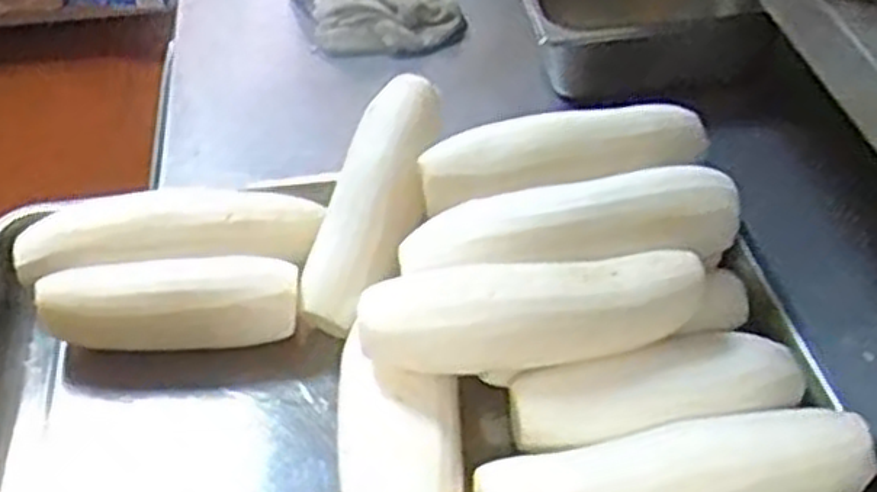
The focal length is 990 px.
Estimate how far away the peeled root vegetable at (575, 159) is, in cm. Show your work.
Opposite edges: (422, 178), (701, 120)
Real size ≈ 20.9 cm
Apparent size = √((701 - 422)² + (178 - 120)²) = 285 px
Depth = focal length × real size / apparent size = 990 × 20.9 / 285 = 72.6 cm
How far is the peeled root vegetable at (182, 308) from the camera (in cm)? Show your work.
Opposite edges: (36, 310), (297, 298)
Real size ≈ 19.8 cm
Apparent size = √((297 - 36)² + (310 - 298)²) = 261 px
Depth = focal length × real size / apparent size = 990 × 19.8 / 261 = 75.1 cm
